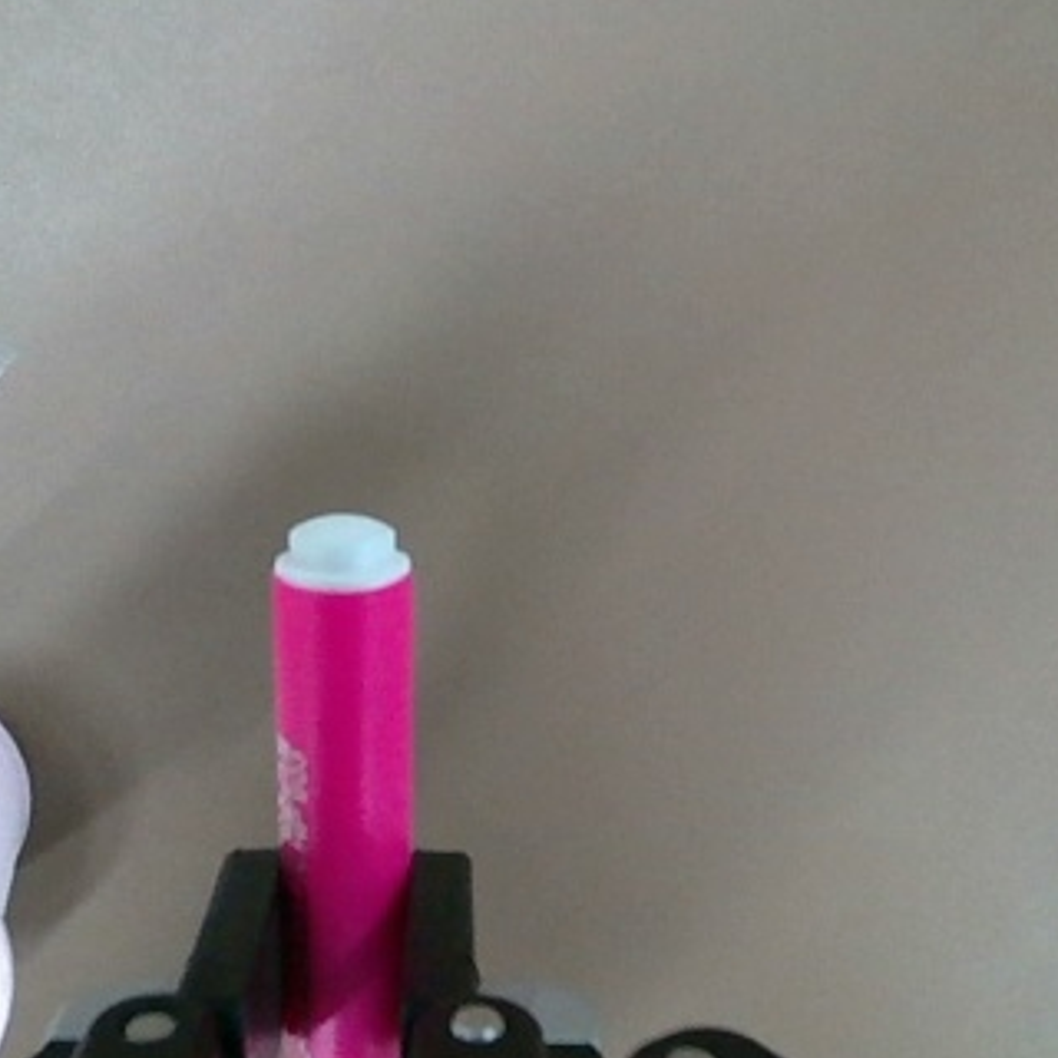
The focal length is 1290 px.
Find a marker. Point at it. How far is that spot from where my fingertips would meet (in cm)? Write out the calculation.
Where the fingertips would meet: pixel (343, 928), depth ≈ 16.4 cm
Marker: pixel (342, 576), depth ≈ 14.1 cm
Ahead = object depth - fingertip depth = 14.1 - 16.4 = -2.3 cm
Right of the fingertips ≈ 0.1 cm
Down from the fingertips ≈ -4.8 cm
Straight-line distance = √(ahead² + right² + down²) = √((-2.3)² + 0.1² + (-4.8)²) = 5.3 cm
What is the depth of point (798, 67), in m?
0.391
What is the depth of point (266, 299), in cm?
37.1
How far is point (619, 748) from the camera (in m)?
0.417
